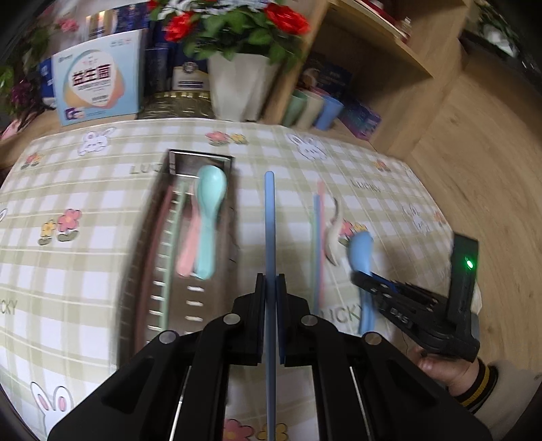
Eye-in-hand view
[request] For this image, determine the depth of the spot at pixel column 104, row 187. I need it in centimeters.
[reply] 23.2 centimeters
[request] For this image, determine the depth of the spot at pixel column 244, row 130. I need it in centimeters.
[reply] 41.1 centimeters
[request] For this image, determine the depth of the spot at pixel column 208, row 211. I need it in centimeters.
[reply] 23.3 centimeters
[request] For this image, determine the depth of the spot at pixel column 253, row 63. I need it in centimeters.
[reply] 32.5 centimeters
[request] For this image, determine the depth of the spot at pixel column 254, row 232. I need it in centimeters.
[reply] 26.4 centimeters
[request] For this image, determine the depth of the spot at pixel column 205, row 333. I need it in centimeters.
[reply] 6.9 centimeters
